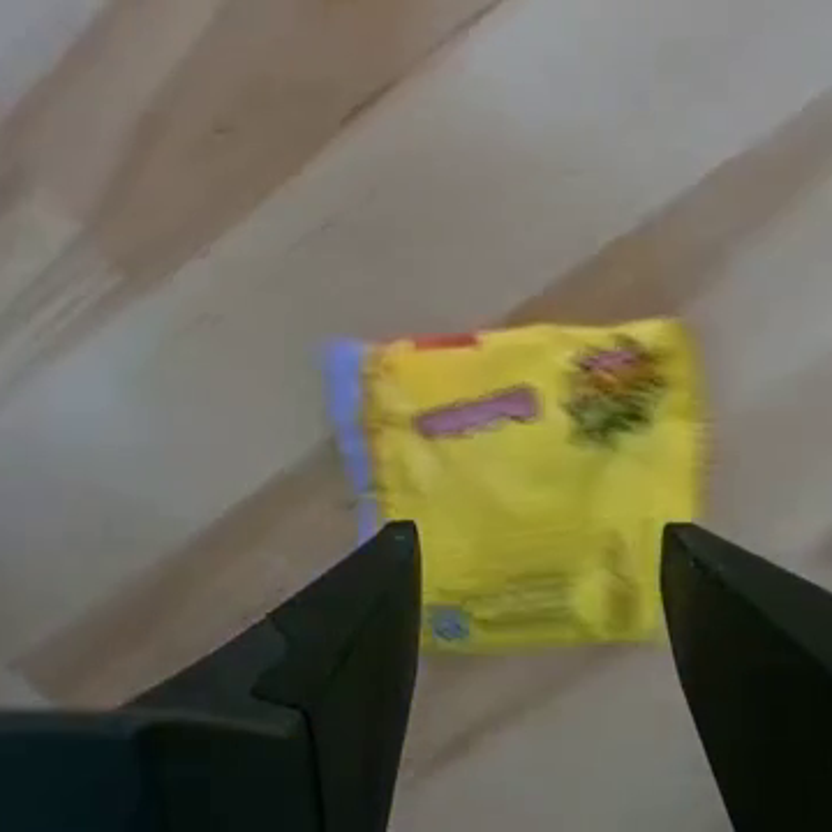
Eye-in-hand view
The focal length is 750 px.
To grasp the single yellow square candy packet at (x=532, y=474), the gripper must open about 8 cm.
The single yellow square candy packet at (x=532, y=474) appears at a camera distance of 16 cm.
